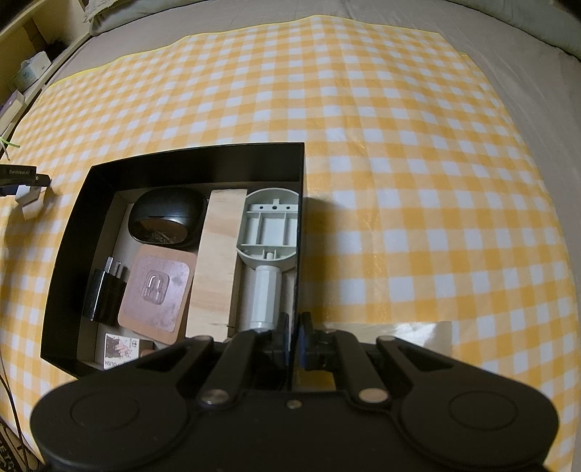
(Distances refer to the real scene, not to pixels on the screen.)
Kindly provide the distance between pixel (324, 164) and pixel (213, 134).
Approx. 13.3cm.

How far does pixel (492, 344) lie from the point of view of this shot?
Approx. 17.5cm.

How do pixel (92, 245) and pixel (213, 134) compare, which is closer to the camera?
Pixel (92, 245).

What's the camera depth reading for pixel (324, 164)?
Approx. 24.2cm.

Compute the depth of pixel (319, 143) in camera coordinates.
Approx. 25.3cm.

